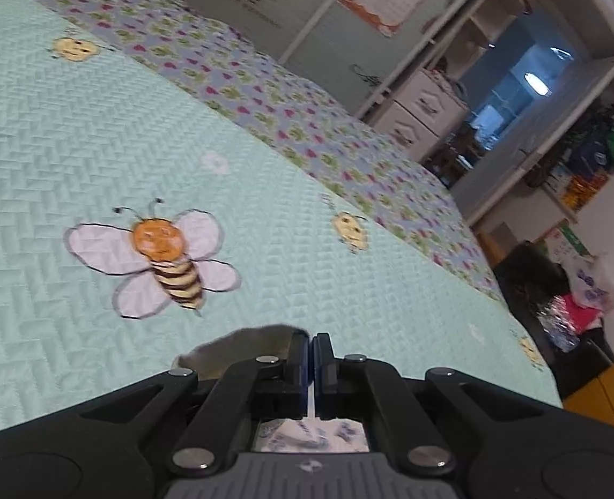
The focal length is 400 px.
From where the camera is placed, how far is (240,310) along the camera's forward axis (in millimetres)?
393

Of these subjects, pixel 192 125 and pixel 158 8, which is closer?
pixel 192 125

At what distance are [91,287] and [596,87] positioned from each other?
9.147ft

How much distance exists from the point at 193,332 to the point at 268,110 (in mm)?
666

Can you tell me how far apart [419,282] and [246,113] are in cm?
48.4

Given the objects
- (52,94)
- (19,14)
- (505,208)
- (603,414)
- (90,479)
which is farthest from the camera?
(505,208)

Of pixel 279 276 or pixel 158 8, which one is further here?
pixel 158 8

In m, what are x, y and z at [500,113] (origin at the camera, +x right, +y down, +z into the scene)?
(2.387, -1.670, 4.318)

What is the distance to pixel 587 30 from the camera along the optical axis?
2024 millimetres

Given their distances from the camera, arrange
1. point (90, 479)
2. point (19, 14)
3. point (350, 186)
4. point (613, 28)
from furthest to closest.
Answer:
1. point (613, 28)
2. point (350, 186)
3. point (19, 14)
4. point (90, 479)

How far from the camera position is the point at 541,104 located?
99.15 inches

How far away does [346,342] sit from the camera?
46.9cm

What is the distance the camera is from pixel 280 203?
0.60 metres

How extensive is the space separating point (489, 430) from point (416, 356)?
506 mm

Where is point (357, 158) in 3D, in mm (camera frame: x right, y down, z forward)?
(135, -241, 1036)

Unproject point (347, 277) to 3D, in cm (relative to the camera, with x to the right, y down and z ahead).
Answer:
(5.9, 4.1, 58.1)

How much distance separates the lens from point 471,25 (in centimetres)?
199.8

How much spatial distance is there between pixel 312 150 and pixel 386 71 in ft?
5.06

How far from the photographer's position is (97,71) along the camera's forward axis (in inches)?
20.71

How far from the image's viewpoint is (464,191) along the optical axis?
9.646 feet

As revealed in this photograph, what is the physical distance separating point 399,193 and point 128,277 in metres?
0.87

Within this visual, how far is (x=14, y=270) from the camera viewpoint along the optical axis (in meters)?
0.25

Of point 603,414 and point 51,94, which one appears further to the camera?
point 603,414
